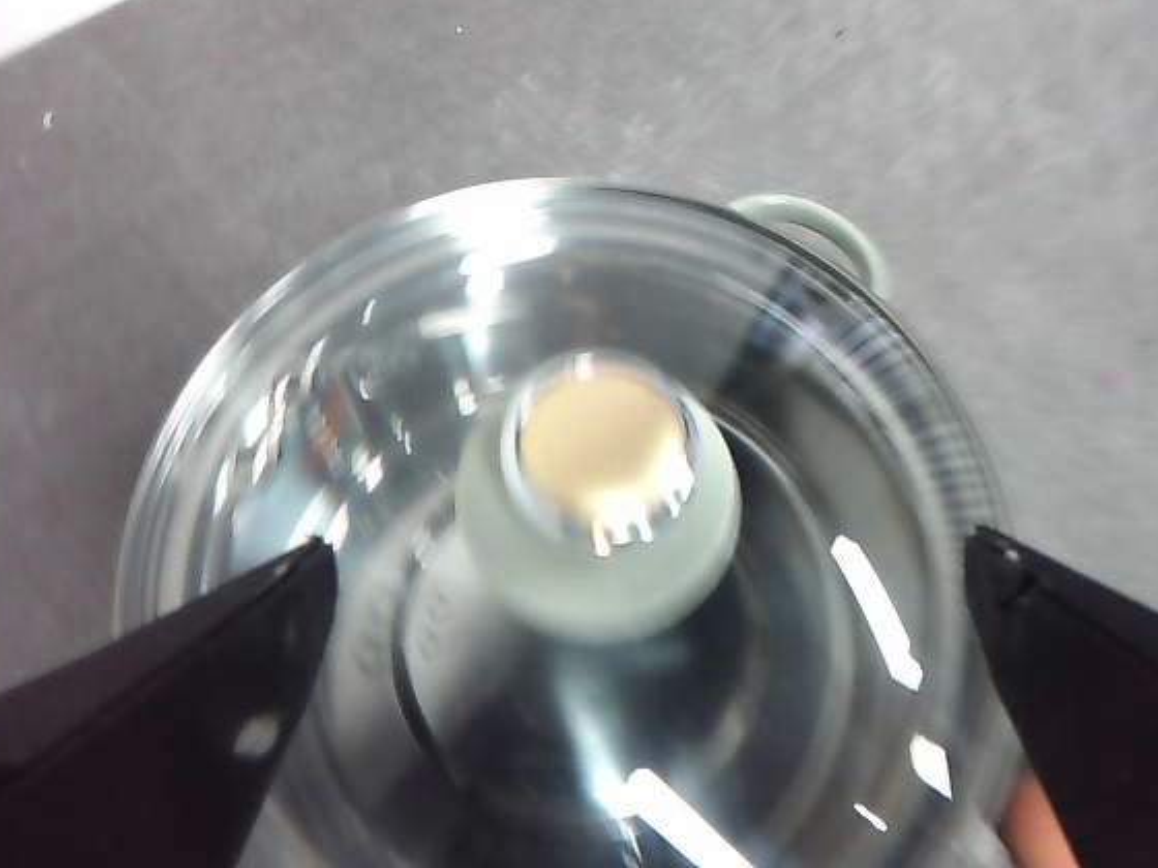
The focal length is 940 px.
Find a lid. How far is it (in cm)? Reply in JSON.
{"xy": [644, 490], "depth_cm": 21.5}
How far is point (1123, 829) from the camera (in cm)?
9.8
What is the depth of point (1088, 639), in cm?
10.2
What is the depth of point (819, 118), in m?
0.545
